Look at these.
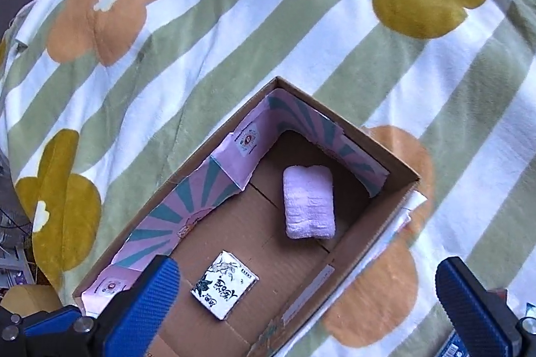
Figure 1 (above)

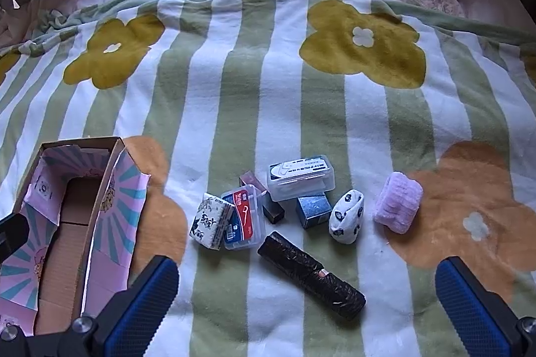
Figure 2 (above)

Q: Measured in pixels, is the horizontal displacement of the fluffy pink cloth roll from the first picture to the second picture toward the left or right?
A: right
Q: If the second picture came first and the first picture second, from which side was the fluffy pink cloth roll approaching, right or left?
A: right
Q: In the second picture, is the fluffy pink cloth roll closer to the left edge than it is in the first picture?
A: no
